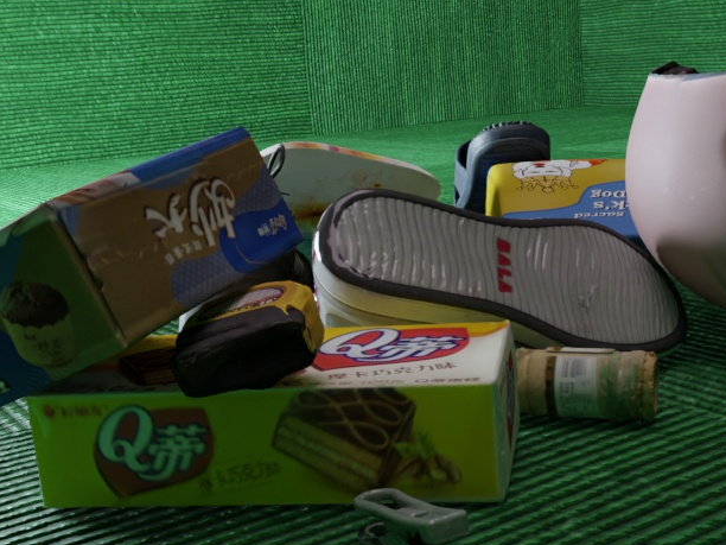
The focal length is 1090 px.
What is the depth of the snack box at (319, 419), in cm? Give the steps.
Edge pixels: (30, 428), (518, 413)
Actual size across the line of sight ≈ 25.1 cm
Size in the image = √((518 − 30)² + (428 − 413)²) = 488 px
Distance = focal length × actual size ÷ size in the image = 1090 × 25.1 ÷ 488 = 56.1 cm
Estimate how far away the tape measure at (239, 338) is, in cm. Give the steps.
Edge pixels: (172, 368), (321, 320)
Actual size across the line of sight ≈ 7.2 cm
Size in the image = √((321 − 172)² + (368 − 320)²) = 157 px
Distance = focal length × actual size ÷ size in the image = 1090 × 7.2 ÷ 157 = 50.0 cm
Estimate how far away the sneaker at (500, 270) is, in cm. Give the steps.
Edge pixels: (313, 253), (679, 291)
Actual size across the line of sight ≈ 23.6 cm
Size in the image = √((679 − 313)² + (291 − 253)²) = 368 px
Distance = focal length × actual size ÷ size in the image = 1090 × 23.6 ÷ 368 = 69.9 cm
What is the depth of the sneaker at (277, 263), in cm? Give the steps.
Edge pixels: (274, 146), (179, 330)
Actual size across the line of sight ≈ 16.0 cm
Size in the image = √((274 − 179)² + (330 − 146)²) = 207 px
Distance = focal length × actual size ÷ size in the image = 1090 × 16.0 ÷ 207 = 84.3 cm
